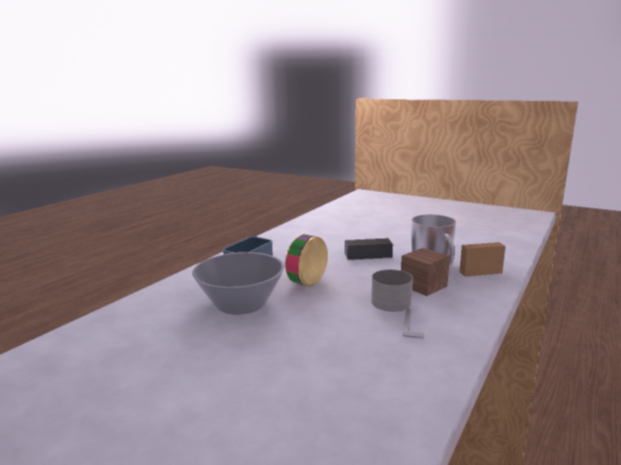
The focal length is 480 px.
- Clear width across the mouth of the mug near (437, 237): 7.4 cm
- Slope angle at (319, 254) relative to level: 90°
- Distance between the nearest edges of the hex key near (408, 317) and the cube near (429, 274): 6.3 cm
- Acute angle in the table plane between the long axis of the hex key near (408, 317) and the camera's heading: 14°
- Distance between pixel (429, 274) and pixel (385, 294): 8.9 cm
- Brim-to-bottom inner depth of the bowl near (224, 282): 5.7 cm
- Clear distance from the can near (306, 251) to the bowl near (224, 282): 1.4 cm
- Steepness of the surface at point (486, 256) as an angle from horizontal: 90°
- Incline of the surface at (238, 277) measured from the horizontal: 61°
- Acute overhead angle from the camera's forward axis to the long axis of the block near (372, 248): 85°
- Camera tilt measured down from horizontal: 18°
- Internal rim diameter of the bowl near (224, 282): 13.2 cm
